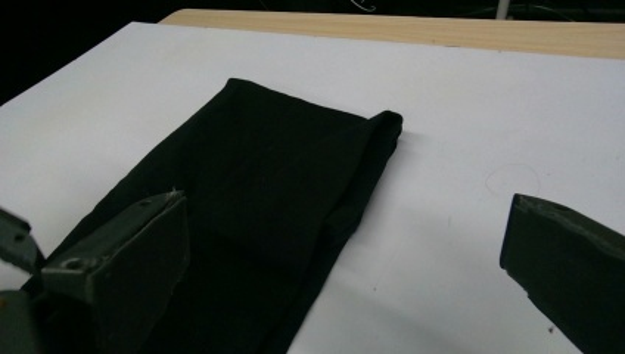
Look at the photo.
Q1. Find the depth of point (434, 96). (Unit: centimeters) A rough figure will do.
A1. Its depth is about 26 cm.

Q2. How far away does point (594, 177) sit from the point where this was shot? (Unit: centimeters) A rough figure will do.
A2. It's roughly 18 cm from the lens.

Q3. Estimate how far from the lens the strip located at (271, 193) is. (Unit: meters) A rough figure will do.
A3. Depth: 0.22 m.

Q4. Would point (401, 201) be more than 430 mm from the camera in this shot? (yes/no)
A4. No

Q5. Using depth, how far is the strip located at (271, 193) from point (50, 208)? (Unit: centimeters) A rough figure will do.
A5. approx 22 cm

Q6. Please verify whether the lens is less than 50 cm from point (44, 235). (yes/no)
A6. Yes

